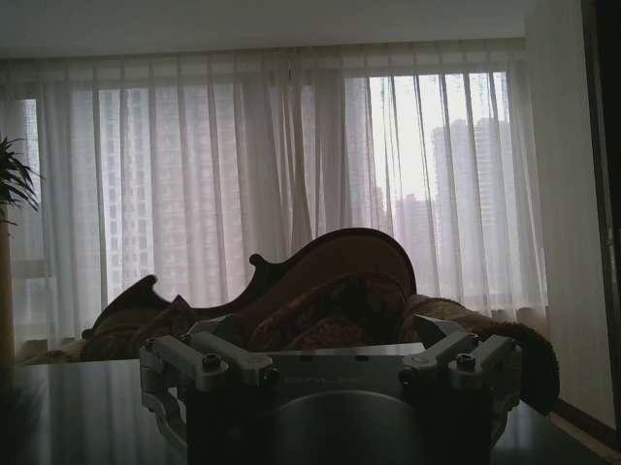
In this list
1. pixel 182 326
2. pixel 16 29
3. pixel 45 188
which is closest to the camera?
pixel 182 326

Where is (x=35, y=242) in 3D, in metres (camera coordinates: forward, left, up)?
(2.509, 1.819, -0.051)

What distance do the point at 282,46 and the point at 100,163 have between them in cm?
141.8

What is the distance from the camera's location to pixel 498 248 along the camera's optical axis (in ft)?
8.388

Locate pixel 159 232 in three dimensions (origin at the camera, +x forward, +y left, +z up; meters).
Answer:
(2.498, 0.973, 0.021)

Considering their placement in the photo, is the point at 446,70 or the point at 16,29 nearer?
the point at 16,29

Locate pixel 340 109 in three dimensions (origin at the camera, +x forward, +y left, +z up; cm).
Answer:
(259.3, -22.7, 86.0)

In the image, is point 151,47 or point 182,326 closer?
point 182,326

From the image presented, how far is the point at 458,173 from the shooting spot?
2574mm

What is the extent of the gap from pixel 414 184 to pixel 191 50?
168.6 centimetres

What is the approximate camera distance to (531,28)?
2065mm

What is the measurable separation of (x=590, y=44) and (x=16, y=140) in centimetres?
328.9

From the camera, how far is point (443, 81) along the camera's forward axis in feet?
8.541

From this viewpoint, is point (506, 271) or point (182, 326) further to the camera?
point (506, 271)

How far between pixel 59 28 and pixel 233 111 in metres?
1.029

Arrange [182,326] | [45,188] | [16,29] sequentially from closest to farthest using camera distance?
1. [182,326]
2. [16,29]
3. [45,188]

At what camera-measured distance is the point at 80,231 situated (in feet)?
8.149

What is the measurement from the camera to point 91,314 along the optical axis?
2.463 metres

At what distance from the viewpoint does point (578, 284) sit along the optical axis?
1.820 meters

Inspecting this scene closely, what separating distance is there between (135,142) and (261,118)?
0.857 meters

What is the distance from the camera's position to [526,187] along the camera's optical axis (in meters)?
2.614

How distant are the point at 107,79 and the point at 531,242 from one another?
10.157ft

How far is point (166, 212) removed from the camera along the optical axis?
250.3cm
